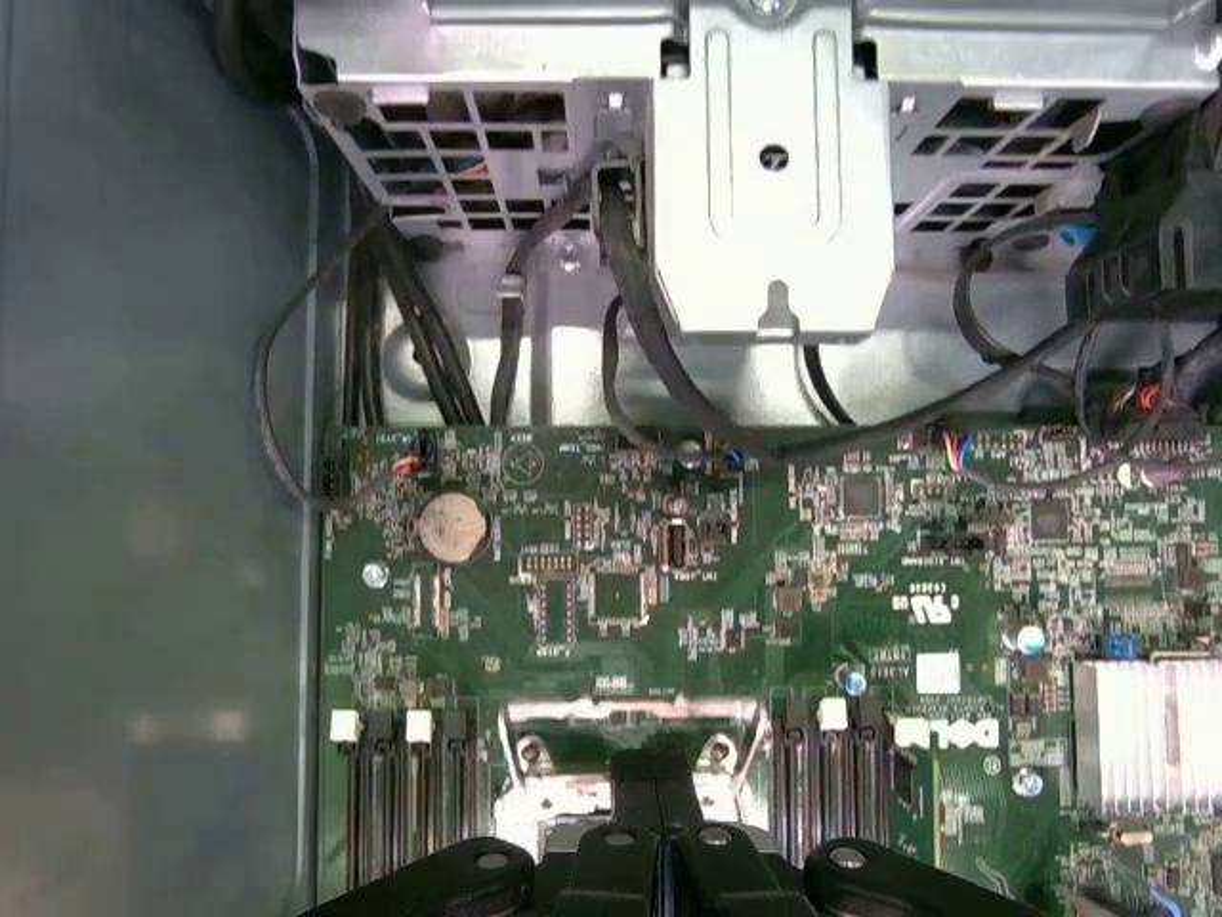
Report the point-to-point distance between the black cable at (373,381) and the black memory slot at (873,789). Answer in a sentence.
The estimated distance from the black memory slot at (873,789) to the black cable at (373,381) is 197 mm.
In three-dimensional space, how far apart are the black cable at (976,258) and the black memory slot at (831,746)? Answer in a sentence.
The 3D distance between the black cable at (976,258) and the black memory slot at (831,746) comes to 150 mm.
